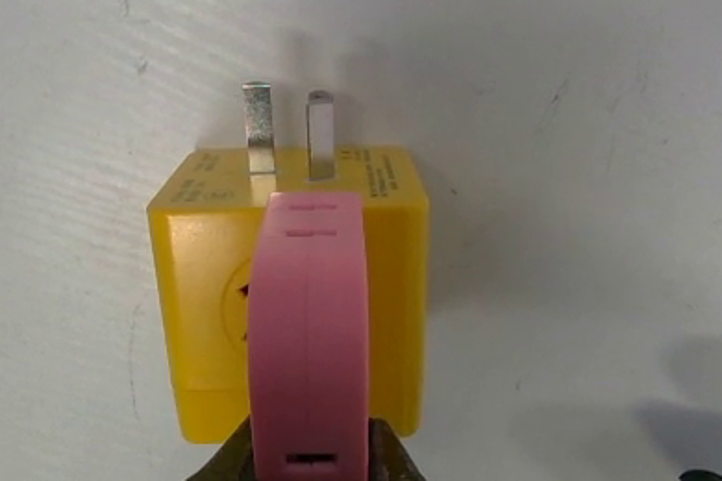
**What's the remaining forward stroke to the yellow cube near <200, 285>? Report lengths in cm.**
2.1cm

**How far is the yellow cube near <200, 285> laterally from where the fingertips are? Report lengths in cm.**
left: 2.6cm

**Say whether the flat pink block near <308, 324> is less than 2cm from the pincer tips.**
no

